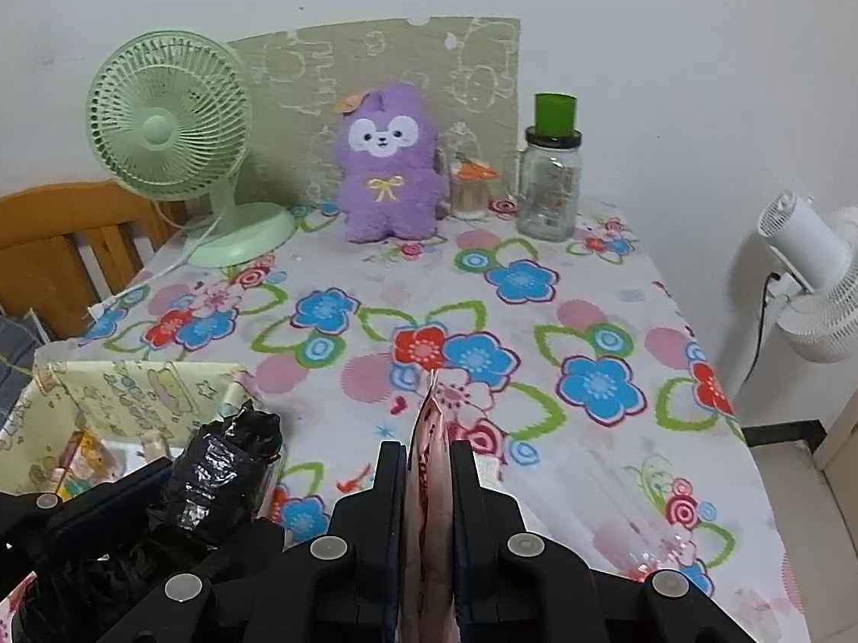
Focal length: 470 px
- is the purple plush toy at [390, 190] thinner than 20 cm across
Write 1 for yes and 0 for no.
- 1
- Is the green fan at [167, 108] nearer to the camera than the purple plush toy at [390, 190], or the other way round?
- The nearer one is the green fan.
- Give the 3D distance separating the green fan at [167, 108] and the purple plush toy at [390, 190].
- About 29.4 cm, straight-line.
